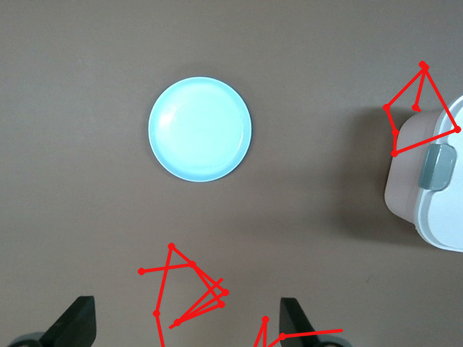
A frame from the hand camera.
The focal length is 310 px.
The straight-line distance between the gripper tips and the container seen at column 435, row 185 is 44.3 cm.
